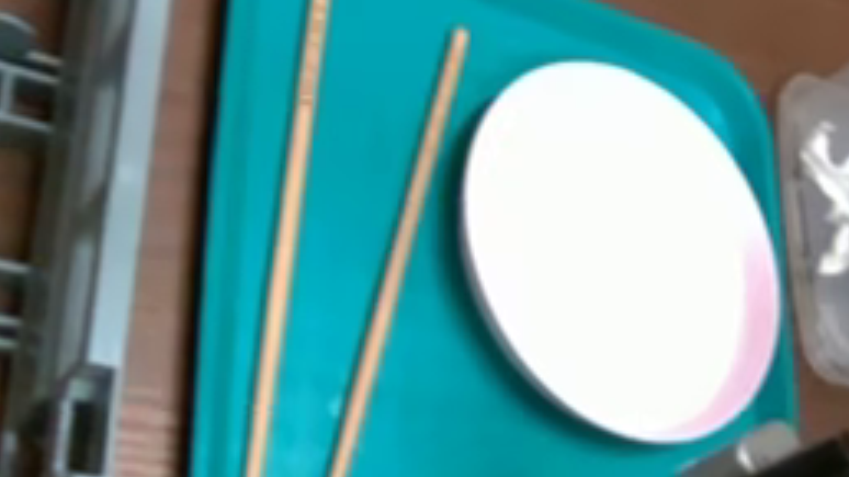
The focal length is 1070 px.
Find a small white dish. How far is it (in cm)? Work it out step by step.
Pixel: (620, 261)
Opposite edges: (528, 73), (708, 432)
Apparent span = sqrt((708 - 528)^2 + (432 - 73)^2) = 402 px
Physical span: about 18.6 cm
Depth = focal length * physical span / apparent span = 1070 * 18.6 / 402 = 49.5 cm
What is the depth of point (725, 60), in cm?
61.4
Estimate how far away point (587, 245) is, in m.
0.505
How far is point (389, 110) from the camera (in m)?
0.467
